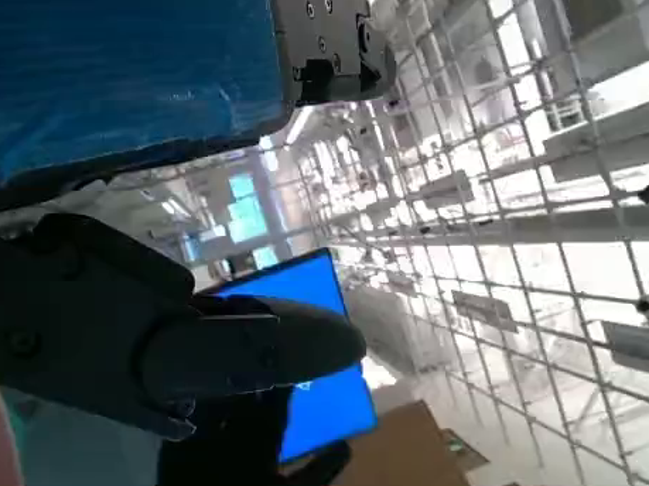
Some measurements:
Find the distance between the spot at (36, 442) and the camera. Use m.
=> 1.046 metres
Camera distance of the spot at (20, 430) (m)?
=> 1.045 metres
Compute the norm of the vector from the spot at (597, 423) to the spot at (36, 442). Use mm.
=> 3873 millimetres
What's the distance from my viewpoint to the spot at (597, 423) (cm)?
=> 392.1 centimetres
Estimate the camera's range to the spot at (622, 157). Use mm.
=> 3067 millimetres
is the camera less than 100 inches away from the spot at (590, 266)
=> no
